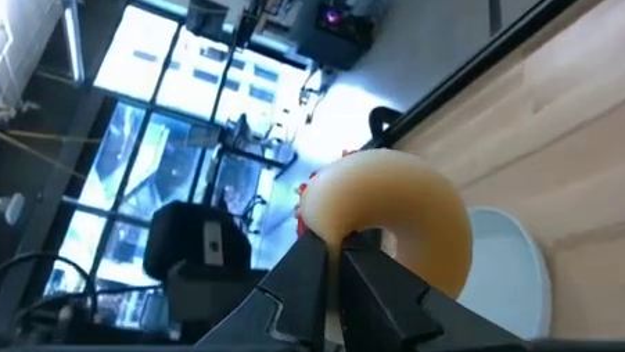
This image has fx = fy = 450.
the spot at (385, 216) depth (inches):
4.1
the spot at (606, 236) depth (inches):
13.5
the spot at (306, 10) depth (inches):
138.6
